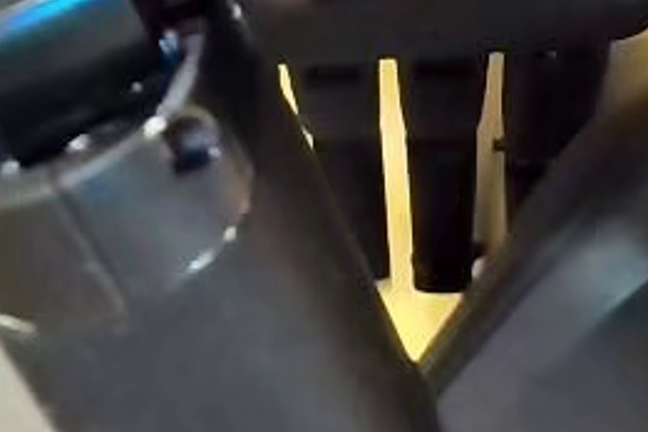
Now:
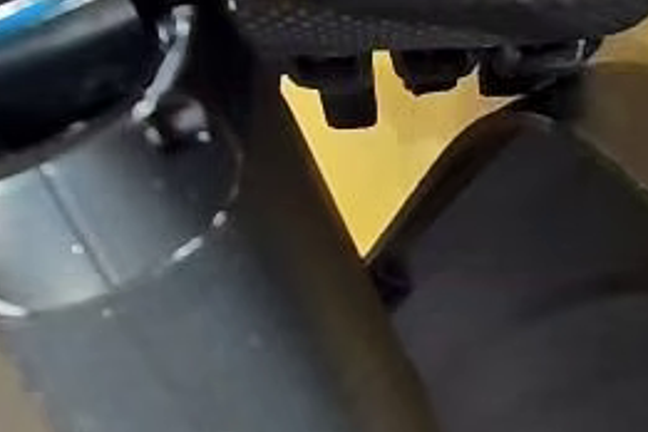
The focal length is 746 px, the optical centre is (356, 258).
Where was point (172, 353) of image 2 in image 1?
moved
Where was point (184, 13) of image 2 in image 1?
on the gripper
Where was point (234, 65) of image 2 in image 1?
on the gripper
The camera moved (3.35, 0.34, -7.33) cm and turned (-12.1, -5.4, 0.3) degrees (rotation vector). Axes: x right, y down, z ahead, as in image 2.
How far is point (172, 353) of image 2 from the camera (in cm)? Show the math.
In image 1: it moved, so can't triangulate
Depth by eye ≈ 5.5 cm
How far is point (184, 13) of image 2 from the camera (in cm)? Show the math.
In image 1: it moves with the camera, so can't triangulate
Depth by eye ≈ 5.5 cm
